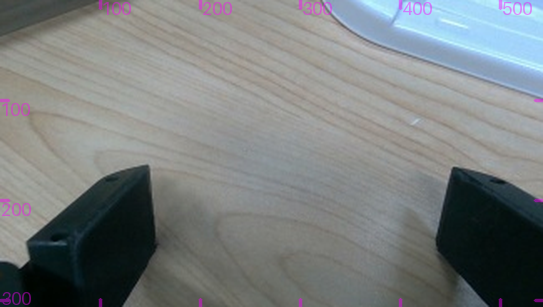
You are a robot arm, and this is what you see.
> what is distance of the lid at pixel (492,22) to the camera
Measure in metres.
approximately 0.134 m
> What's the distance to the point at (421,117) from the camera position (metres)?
approximately 0.122 m
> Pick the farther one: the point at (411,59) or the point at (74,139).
the point at (411,59)
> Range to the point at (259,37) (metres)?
approximately 0.140 m
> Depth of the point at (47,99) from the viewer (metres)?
approximately 0.124 m
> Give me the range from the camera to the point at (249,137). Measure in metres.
approximately 0.117 m
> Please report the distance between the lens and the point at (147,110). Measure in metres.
approximately 0.122 m
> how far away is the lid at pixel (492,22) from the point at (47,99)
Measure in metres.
approximately 0.159 m
